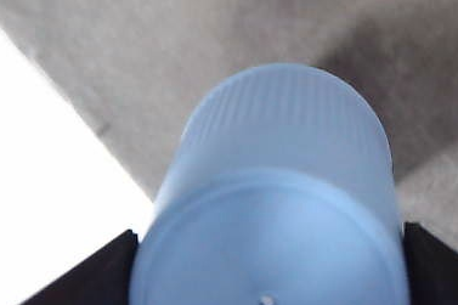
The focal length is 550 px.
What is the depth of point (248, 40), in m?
0.299
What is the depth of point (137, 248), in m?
0.119
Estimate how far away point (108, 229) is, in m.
0.328
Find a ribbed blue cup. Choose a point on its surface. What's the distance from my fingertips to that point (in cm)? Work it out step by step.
Where the fingertips would meet: pixel (272, 245), depth: about 12.3 cm
Ribbed blue cup: pixel (267, 297), depth: about 11.1 cm
Ahead = object depth - fingertip depth = 11.1 - 12.3 = -1.2 cm
Right of the fingertips: about -0.1 cm
Down from the fingertips: about 0.7 cm
Total distance = sqrt(ahead^2 + right^2 + down^2) = sqrt((-1.2)^2 + (-0.1)^2 + 0.7^2) = 1.4 cm
